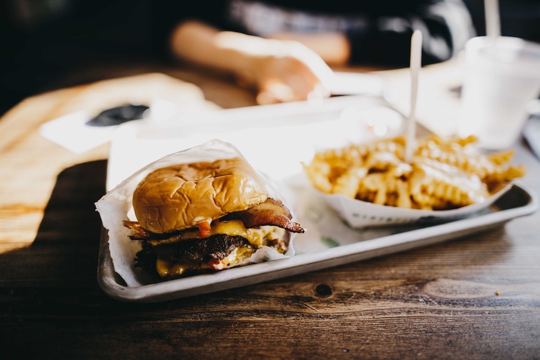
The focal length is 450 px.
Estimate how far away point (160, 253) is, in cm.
31.5
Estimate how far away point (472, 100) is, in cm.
51.2
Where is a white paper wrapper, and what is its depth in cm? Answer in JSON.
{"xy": [123, 210], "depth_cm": 33.4}
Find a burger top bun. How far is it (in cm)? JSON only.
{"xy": [195, 193], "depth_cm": 30.7}
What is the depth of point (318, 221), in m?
0.392
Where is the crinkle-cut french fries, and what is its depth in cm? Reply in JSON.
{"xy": [417, 176], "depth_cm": 37.2}
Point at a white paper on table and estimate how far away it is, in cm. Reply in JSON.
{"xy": [76, 132], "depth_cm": 53.4}
